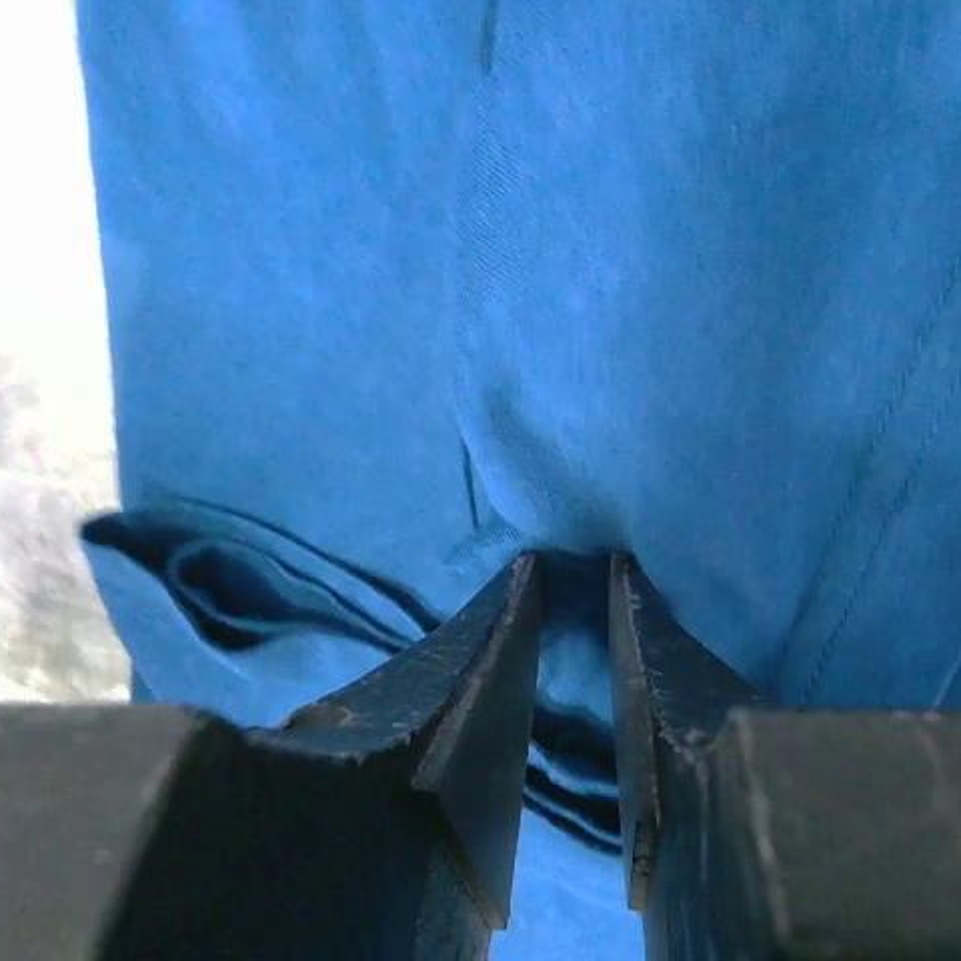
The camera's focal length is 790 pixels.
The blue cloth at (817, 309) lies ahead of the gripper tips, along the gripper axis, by 1.3 centimeters.
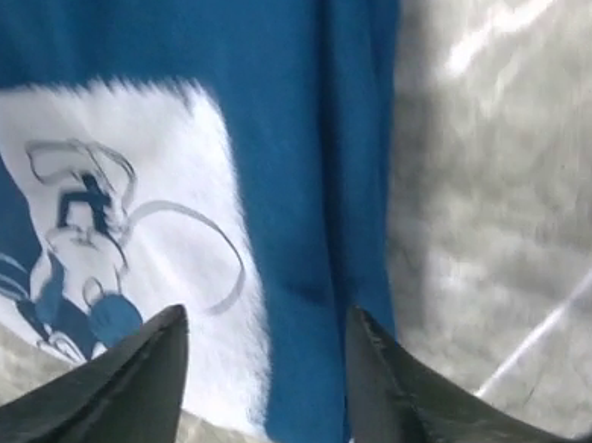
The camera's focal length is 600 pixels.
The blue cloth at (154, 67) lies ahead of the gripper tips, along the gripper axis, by 6.6 centimeters.
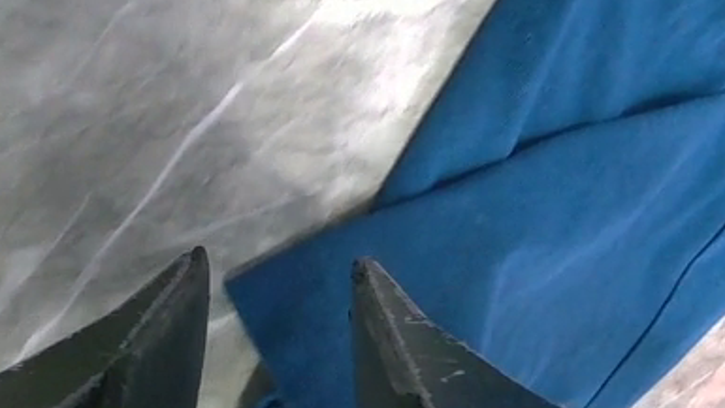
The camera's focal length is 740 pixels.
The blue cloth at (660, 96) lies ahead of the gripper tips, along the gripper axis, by 7.3 centimeters.
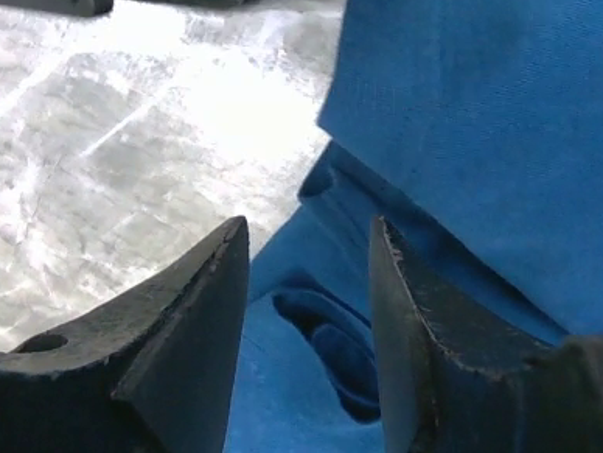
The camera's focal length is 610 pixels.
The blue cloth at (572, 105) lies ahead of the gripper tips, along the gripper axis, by 4.1 centimeters.
